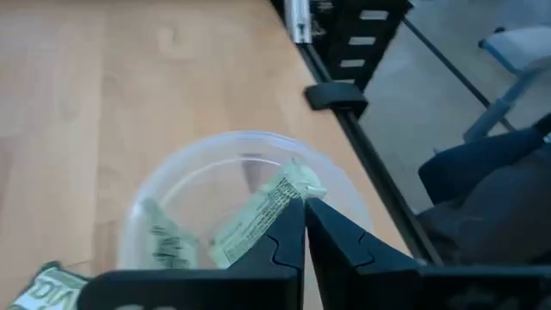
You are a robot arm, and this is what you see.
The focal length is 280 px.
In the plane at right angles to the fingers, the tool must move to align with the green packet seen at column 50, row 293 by 12 cm left and 5 cm down.
